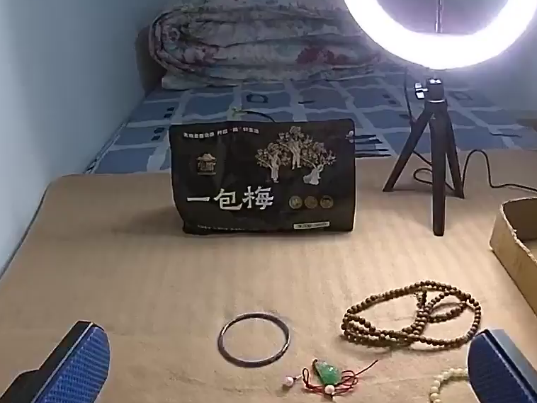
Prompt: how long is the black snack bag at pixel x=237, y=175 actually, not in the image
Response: 23.3 centimetres or so.

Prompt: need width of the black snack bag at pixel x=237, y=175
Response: Approximately 14.0 centimetres.

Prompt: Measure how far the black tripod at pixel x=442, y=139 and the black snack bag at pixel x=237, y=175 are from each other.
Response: Approximately 27.4 centimetres.

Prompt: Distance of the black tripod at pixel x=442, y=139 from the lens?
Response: Its depth is about 55.1 centimetres.

